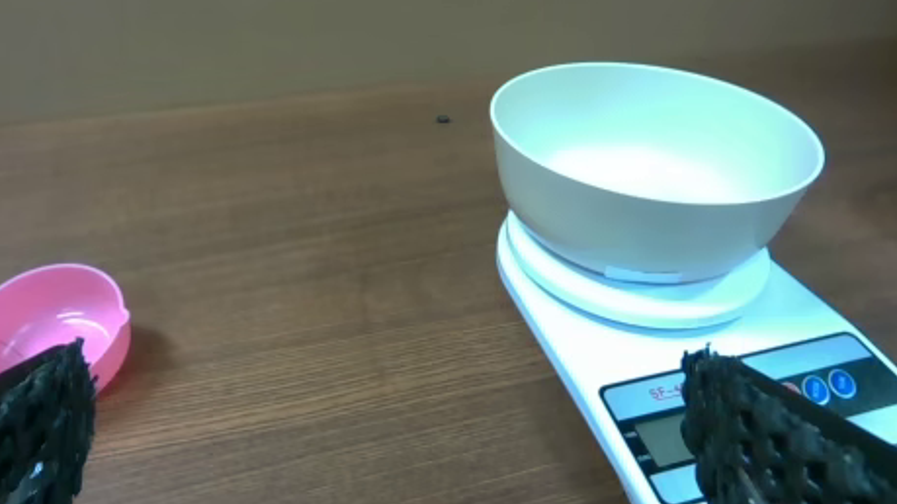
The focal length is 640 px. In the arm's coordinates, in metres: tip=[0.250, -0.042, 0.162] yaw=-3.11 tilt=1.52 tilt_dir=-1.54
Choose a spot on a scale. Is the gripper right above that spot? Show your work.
Scale: at (616, 327)
Spot straight below the gripper: below the picture
Gap right in the picture ≈ 0.105 m
Gap up in the picture ≈ 0.168 m
Picture right, in the arm's axes = (cos(yaw), sin(yaw)) = (cos(-3.11), sin(-3.11)) = (-1.000, -0.032)
Picture up, in the arm's axes = (-sin(yaw), cos(yaw)) = (0.032, -1.000)
Move = gap right × picture right + gap up × picture up = 0.105 × (-1.000, -0.032) + 0.168 × (0.032, -1.000) = (-0.100, -0.171) m
Target = tip + move = (0.250, -0.042) + (-0.100, -0.171) = (0.150, -0.213) m
Distance to move = √((-0.100)² + (-0.171)²) = 0.198 m
Lined up (within 0.02 m)? 0.198 ≥ 0.02, so no
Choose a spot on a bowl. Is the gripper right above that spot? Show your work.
Bowl: at (659, 167)
Spot straight below the gripper: below the picture
Gap right in the picture ≈ 0.164 m
Gap up in the picture ≈ 0.289 m
Picture right, in the arm's axes = (cos(yaw), sin(yaw)) = (cos(-3.11), sin(-3.11)) = (-1.000, -0.032)
Picture up, in the arm's axes = (-sin(yaw), cos(yaw)) = (0.032, -1.000)
Move = gap right × picture right + gap up × picture up = 0.164 × (-1.000, -0.032) + 0.289 × (0.032, -1.000) = (-0.155, -0.294) m
Target = tip + move = (0.250, -0.042) + (-0.155, -0.294) = (0.095, -0.336) m
Distance to move = √((-0.155)² + (-0.294)²) = 0.332 m
Lined up (within 0.02 m)? 0.332 ≥ 0.02, so no
